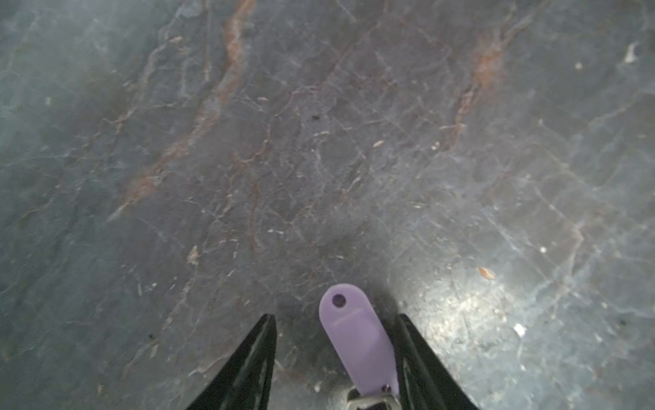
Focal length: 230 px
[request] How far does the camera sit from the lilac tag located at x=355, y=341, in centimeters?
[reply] Approximately 9.3 cm.
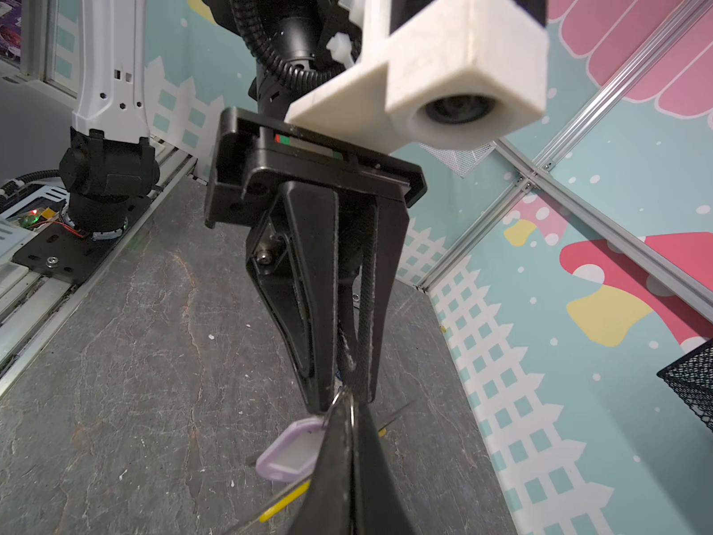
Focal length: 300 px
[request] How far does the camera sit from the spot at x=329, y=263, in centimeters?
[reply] Approximately 11.4 cm.
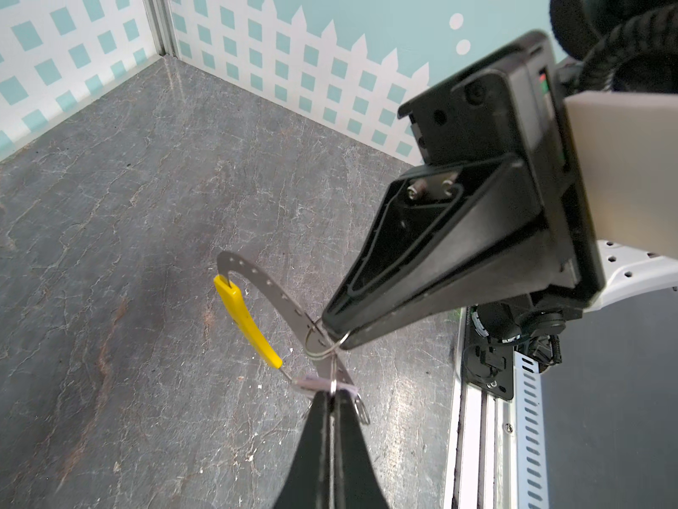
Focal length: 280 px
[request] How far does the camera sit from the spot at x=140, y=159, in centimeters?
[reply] Approximately 44.6 cm.
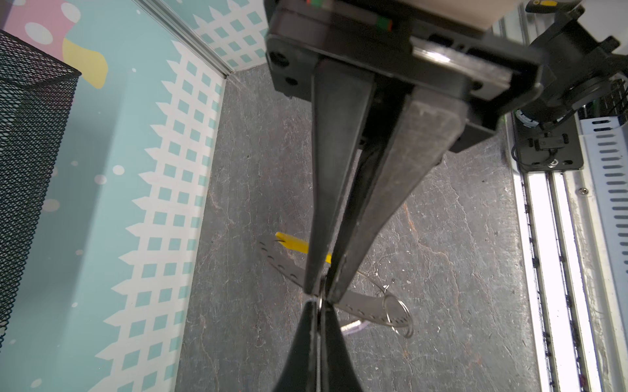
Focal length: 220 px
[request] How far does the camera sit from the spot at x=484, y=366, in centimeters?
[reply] Approximately 31.9 cm.
